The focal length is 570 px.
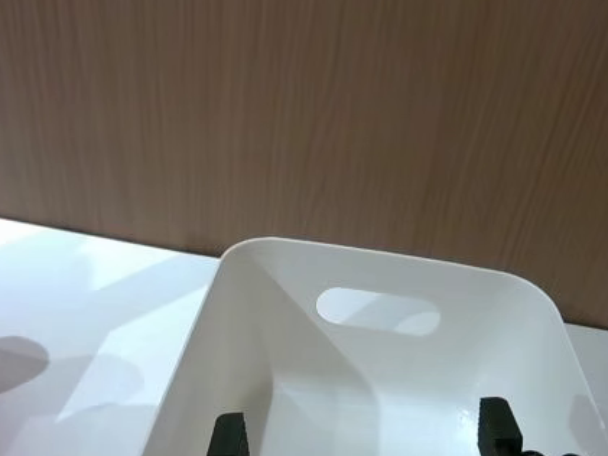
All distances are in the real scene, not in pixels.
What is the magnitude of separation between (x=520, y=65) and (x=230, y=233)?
0.28 metres

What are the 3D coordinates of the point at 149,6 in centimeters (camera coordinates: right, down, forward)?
(-10.9, -15.8, 41.9)

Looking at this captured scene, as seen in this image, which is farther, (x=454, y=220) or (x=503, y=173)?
(x=454, y=220)

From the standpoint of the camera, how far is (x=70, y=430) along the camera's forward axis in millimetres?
353

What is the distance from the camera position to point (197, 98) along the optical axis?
45.1cm

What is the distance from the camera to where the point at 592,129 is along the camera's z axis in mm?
412

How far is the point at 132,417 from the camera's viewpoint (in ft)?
1.19

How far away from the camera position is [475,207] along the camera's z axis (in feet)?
1.52

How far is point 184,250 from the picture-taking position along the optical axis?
53.2 cm

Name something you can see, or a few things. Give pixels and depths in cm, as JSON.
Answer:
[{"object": "white box", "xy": [383, 388], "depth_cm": 38.5}]

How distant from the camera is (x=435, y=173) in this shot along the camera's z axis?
45.3 centimetres

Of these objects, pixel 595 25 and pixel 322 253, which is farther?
pixel 595 25

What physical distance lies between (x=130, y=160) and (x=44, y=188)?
91 millimetres

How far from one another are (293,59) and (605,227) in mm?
287

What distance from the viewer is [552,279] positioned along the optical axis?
49.0 centimetres

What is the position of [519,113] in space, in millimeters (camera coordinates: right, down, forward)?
(161, -86, 415)

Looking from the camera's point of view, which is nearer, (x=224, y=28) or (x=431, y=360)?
(x=431, y=360)

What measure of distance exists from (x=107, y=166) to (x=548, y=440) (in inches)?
15.64
